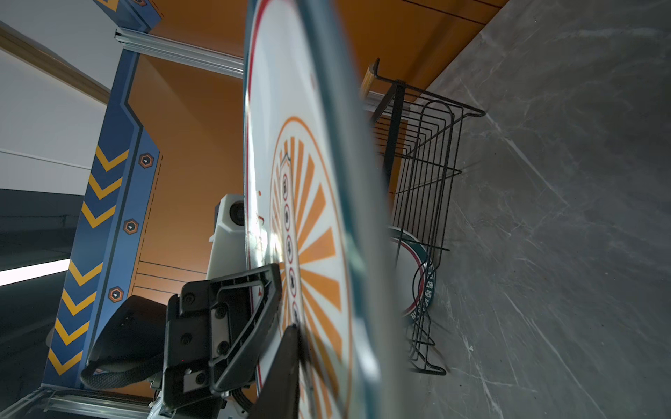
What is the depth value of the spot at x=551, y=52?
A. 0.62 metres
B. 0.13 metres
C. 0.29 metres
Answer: C
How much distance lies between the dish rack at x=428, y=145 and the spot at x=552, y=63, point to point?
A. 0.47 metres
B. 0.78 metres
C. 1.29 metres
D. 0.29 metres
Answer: D
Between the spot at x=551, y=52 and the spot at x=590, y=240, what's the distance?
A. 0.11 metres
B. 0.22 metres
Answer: B
